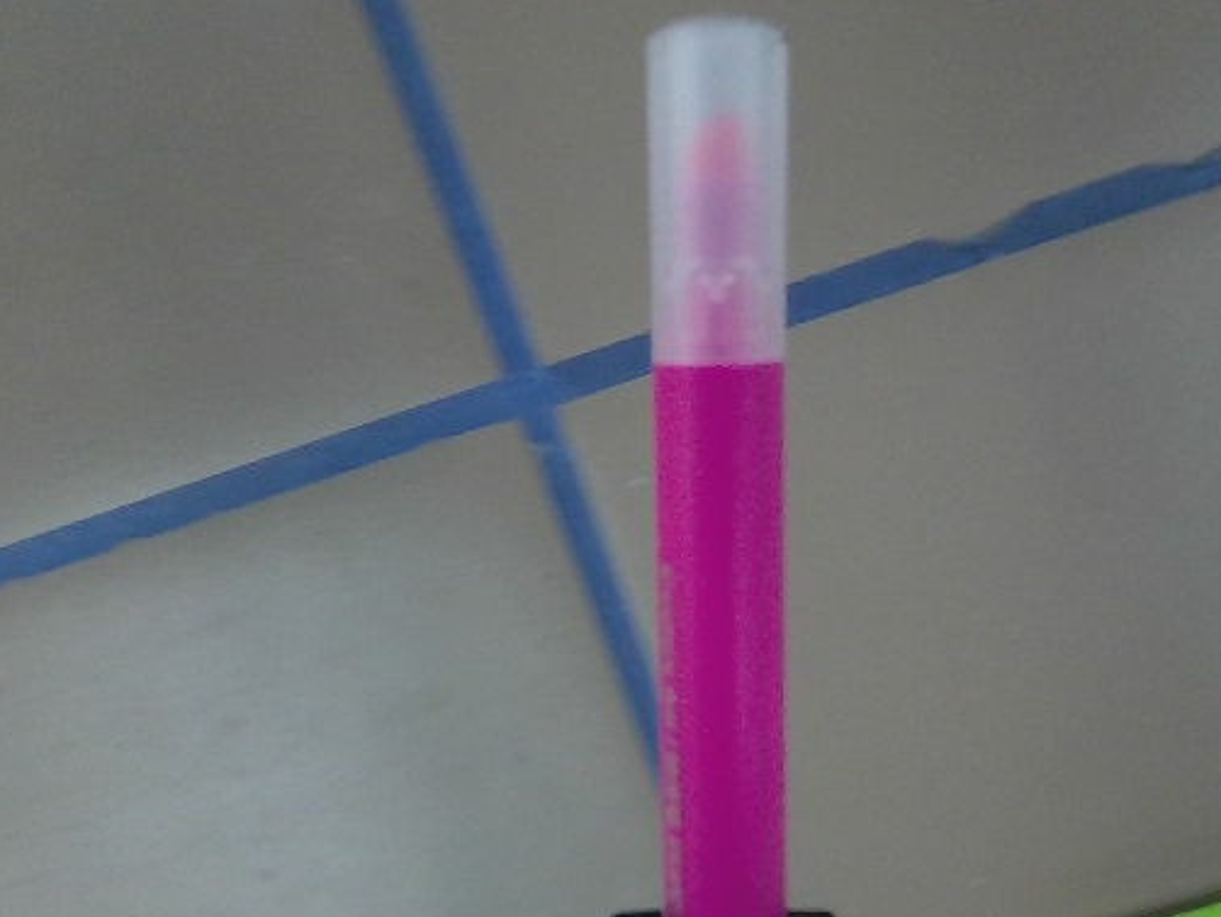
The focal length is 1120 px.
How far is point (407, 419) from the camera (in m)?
0.282
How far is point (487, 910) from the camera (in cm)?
31.5
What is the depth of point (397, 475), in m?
0.286
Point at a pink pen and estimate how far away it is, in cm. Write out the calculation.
Pixel: (713, 66)
Edges: (660, 575), (781, 575)
Apparent size = 781 − 660 = 121 px
Real size ≈ 1.4 cm
Distance = focal length × real size / apparent size = 1120 × 1.4 / 121 = 13.0 cm
